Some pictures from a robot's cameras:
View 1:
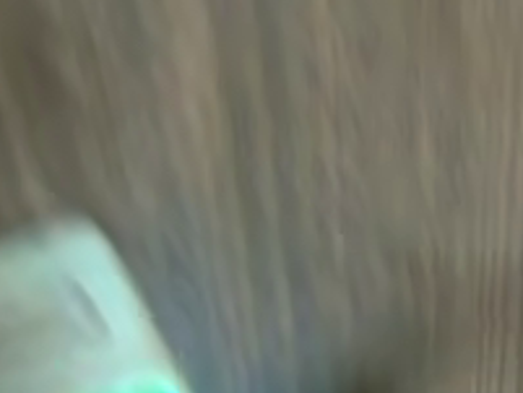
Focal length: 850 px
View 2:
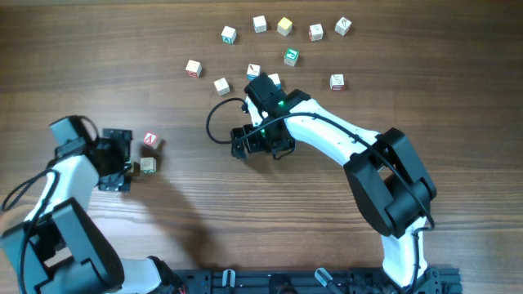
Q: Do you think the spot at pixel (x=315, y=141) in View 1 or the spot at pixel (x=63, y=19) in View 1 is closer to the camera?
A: spot at pixel (x=63, y=19) in View 1
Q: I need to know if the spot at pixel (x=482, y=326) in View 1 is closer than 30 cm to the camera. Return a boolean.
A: True
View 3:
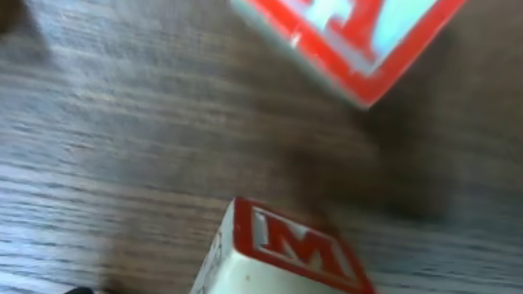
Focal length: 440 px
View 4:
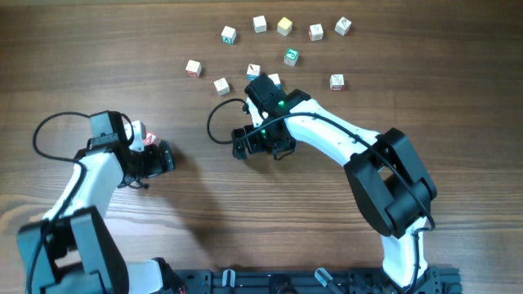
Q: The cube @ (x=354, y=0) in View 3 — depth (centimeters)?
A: 6.7
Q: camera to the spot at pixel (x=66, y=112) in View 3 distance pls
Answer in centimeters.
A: 9.8
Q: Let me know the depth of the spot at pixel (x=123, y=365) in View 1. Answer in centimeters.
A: 7.7
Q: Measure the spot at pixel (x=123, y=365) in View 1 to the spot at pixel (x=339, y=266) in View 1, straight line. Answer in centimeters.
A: 4.9
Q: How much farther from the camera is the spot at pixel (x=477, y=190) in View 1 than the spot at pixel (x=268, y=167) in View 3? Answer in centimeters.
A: 2.3
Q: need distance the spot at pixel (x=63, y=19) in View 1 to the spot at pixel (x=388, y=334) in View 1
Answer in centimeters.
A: 7.1
